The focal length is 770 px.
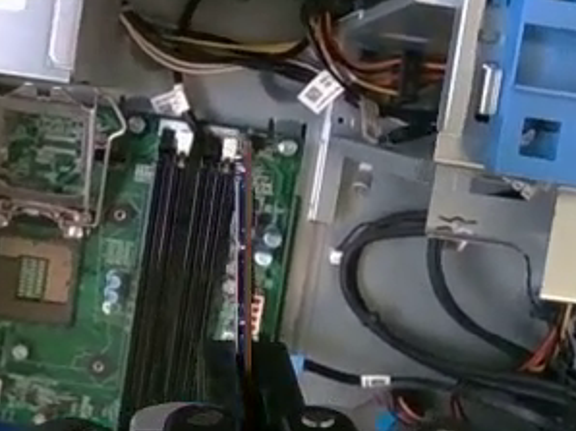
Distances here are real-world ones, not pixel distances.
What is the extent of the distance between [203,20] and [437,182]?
0.13m

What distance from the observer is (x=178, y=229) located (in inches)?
14.10

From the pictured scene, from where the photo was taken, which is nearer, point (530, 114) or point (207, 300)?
point (530, 114)

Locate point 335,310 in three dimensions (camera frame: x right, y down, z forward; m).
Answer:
(0.023, 0.047, 0.397)

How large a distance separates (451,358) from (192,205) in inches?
6.18

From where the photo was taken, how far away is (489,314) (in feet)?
1.33

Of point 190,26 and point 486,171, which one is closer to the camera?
point 486,171

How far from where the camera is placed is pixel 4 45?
8.05 inches

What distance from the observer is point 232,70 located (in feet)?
1.18

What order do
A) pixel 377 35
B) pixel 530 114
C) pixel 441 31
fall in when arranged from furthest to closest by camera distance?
pixel 377 35
pixel 441 31
pixel 530 114

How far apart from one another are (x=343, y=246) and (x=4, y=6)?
0.22m

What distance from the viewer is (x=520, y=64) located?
0.22m

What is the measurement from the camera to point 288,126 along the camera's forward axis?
37.2 centimetres

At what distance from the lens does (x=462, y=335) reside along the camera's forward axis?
1.339ft

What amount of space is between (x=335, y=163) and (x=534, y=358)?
4.98 inches

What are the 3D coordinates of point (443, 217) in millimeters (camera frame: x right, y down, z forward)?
(65, 0, 336)

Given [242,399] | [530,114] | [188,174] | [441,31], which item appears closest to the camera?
[242,399]

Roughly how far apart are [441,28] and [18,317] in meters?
0.23

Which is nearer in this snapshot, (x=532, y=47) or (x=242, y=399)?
(x=242, y=399)

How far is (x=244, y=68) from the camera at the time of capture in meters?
0.37

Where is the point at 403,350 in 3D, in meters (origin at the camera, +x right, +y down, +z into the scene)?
(0.055, 0.066, 0.391)

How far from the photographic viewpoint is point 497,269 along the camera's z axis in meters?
0.40

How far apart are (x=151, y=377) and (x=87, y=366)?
0.03 metres
